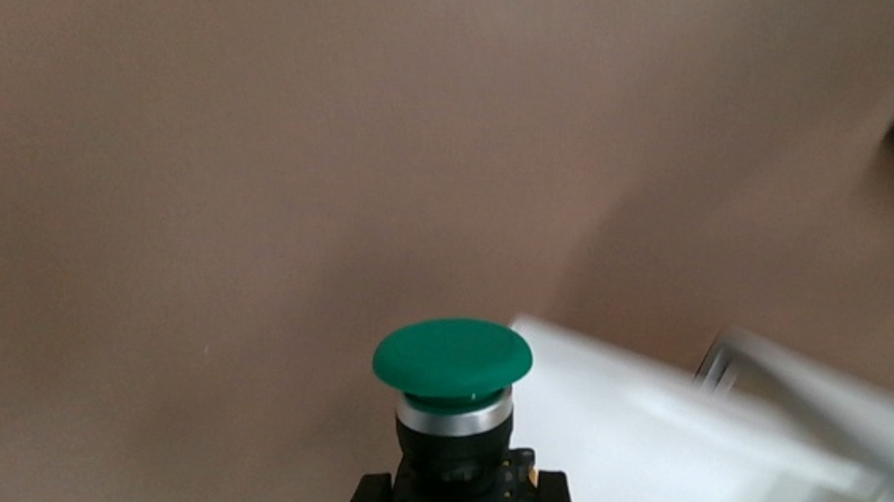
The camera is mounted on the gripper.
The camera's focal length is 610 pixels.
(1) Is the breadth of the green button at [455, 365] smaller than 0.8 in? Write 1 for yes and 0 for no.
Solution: 0
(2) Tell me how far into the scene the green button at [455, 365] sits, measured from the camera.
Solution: 5.5 in.
